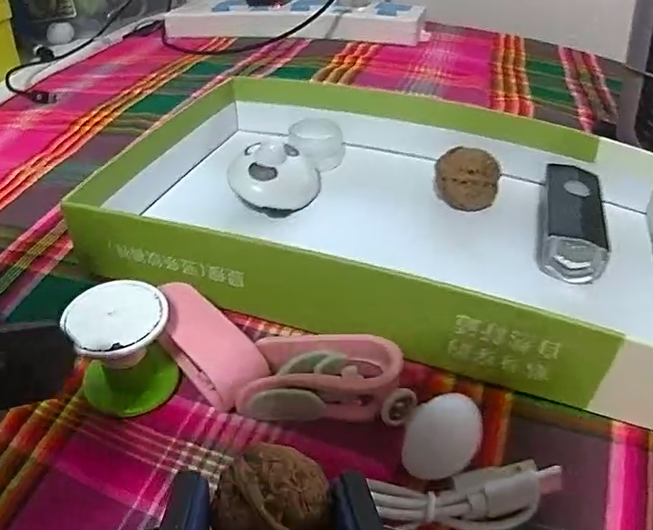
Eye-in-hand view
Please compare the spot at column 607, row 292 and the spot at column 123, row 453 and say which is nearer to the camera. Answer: The spot at column 123, row 453
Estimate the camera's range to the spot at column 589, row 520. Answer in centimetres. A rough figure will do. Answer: 14 cm
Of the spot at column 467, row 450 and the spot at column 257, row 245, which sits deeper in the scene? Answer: The spot at column 257, row 245
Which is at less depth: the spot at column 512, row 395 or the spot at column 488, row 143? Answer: The spot at column 512, row 395
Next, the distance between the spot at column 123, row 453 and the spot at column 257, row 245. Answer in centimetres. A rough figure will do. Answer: 8 cm
